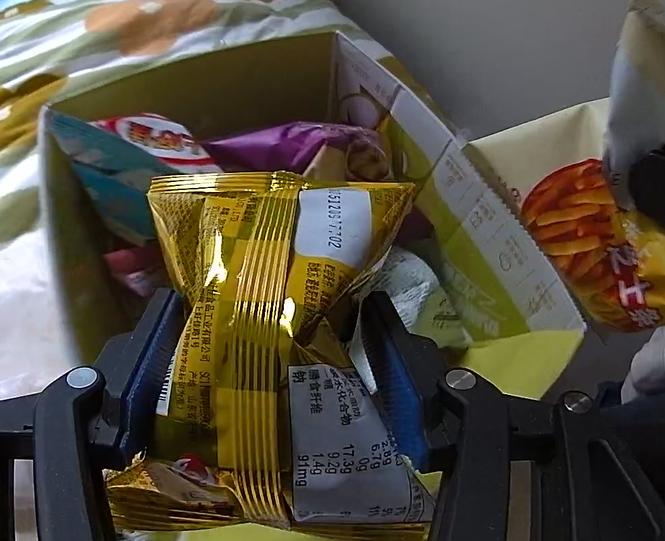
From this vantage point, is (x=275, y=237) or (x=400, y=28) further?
(x=400, y=28)

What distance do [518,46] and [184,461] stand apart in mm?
795

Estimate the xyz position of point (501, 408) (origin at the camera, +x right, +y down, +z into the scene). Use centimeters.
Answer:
(3.5, 2.9, 7.7)

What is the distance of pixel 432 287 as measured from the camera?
29.7cm

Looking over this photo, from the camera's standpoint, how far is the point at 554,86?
0.60m

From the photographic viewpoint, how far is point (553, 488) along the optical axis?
0.07 meters

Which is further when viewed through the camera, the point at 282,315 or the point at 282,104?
the point at 282,104

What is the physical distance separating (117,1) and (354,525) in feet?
3.50

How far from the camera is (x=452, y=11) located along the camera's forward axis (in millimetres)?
715

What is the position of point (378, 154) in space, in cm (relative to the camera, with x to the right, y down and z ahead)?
(3.3, -7.9, 27.9)

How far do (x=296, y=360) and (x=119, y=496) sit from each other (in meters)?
0.06

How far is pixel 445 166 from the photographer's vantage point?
11.07 inches

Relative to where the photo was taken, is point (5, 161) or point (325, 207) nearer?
point (325, 207)

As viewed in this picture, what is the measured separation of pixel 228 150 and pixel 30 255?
225 millimetres

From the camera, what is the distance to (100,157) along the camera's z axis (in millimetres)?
192

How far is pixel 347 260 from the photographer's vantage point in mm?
103

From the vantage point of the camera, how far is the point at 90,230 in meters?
0.24

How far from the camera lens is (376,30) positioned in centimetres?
93.7

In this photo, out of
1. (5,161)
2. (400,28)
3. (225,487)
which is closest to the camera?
(225,487)

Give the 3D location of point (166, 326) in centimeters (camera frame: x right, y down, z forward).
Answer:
(-3.8, 1.4, 9.2)

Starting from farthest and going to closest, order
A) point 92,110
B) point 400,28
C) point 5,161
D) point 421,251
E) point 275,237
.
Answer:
point 400,28 > point 5,161 > point 421,251 > point 92,110 > point 275,237

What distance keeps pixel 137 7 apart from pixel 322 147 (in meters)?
0.80

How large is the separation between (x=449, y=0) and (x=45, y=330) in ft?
2.91
